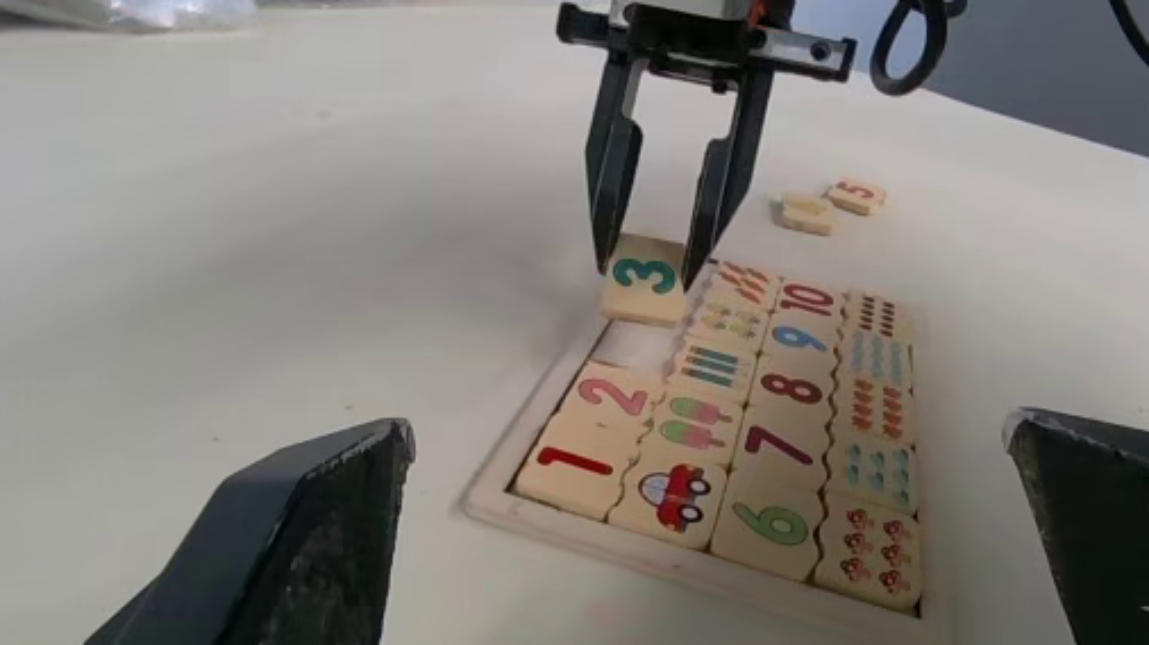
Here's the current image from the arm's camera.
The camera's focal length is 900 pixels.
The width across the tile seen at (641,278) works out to 0.026 metres.
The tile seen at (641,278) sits 0.322 metres from the camera.
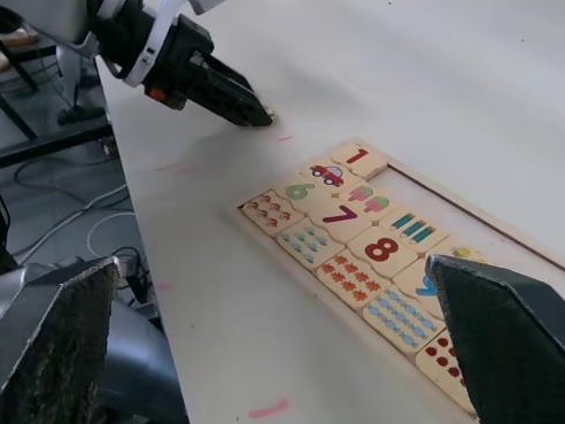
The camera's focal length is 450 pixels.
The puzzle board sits 0.288 metres from the camera.
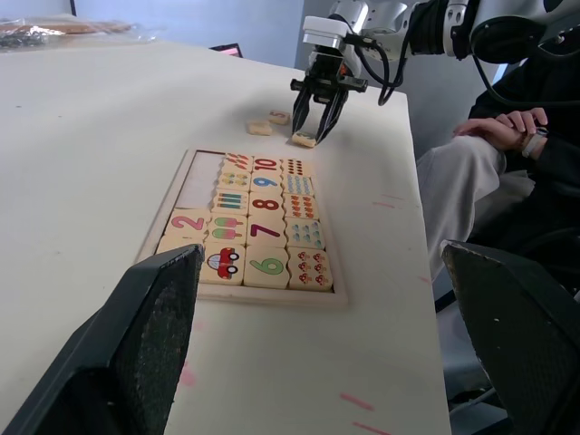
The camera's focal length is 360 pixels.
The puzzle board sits 0.276 metres from the camera.
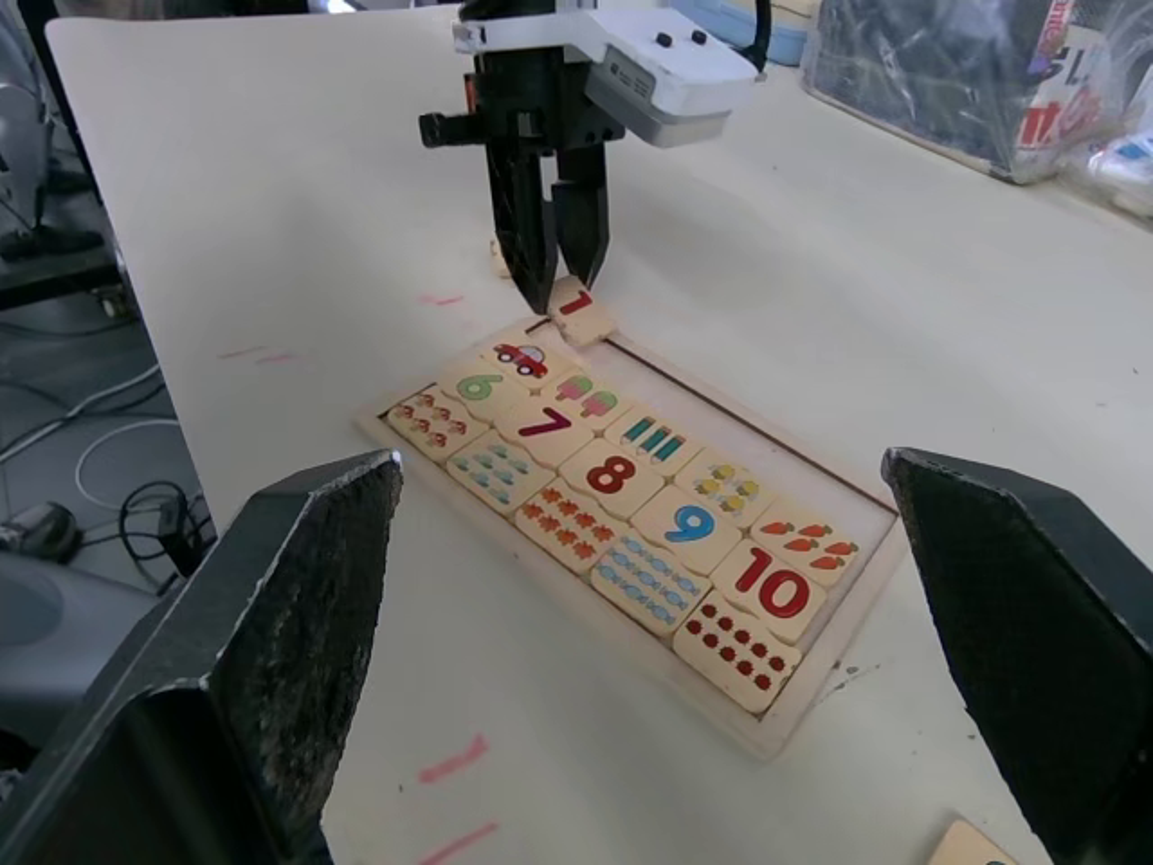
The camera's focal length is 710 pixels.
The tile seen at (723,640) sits 0.229 metres from the camera.
